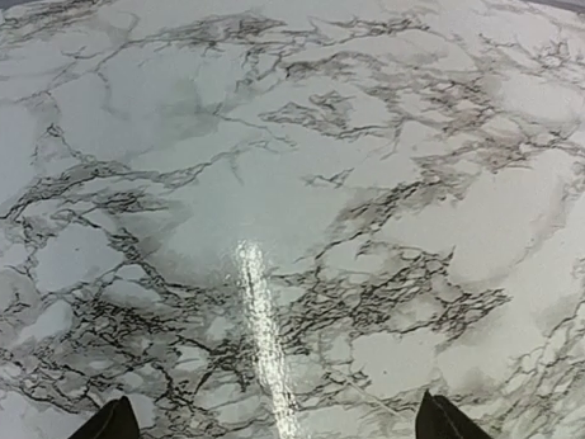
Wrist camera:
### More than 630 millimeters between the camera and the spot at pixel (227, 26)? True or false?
false

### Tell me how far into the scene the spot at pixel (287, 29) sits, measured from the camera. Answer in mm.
about 331 millimeters

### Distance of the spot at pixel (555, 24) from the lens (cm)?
about 42.6 centimeters

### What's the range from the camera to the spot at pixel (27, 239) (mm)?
about 234 millimeters

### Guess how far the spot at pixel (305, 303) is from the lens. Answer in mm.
about 253 millimeters

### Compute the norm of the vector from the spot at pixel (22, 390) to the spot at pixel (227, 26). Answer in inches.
about 11.9 inches

